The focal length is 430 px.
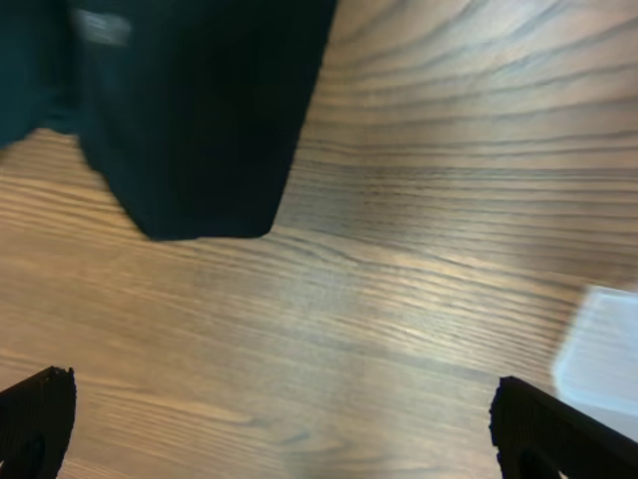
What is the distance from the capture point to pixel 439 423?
0.29m

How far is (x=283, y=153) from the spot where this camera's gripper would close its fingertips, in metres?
0.14

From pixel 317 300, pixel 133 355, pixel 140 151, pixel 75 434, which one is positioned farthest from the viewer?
pixel 75 434

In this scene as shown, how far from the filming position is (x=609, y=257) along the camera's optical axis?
222 millimetres

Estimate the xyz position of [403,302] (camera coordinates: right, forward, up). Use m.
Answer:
(0.048, 0.253, -0.036)

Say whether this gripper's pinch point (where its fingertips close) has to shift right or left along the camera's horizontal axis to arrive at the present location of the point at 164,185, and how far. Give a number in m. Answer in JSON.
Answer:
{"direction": "left", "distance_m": 0.064}

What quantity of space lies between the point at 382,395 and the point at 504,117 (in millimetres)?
184

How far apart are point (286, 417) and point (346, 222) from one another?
161 millimetres

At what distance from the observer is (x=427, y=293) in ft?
0.81

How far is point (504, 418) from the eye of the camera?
9.3 cm

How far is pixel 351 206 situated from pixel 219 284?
0.10 m

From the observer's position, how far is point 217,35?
0.17 metres

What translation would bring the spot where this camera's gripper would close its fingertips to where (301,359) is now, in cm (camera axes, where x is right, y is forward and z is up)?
(-0.3, 19.0, -4.5)

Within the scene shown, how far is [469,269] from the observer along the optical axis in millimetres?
237

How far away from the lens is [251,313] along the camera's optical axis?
0.28 metres

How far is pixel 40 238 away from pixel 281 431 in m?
0.22

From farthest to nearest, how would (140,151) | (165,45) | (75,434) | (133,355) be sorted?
(75,434)
(133,355)
(140,151)
(165,45)

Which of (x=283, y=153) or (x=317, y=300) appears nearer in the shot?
(x=283, y=153)

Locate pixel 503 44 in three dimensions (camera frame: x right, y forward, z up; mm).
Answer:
(78, 189, 83)

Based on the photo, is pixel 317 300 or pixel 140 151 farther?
pixel 317 300

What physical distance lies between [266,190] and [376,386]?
151 mm

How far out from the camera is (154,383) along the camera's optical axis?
1.054ft

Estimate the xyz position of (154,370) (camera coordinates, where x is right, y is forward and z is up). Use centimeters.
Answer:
(-12.4, 31.5, -9.9)

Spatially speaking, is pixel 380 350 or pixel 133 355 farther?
pixel 133 355

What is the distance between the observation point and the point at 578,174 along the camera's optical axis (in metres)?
0.21

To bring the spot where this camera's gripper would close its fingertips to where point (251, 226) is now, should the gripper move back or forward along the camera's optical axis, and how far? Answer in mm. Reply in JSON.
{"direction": "forward", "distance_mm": 130}
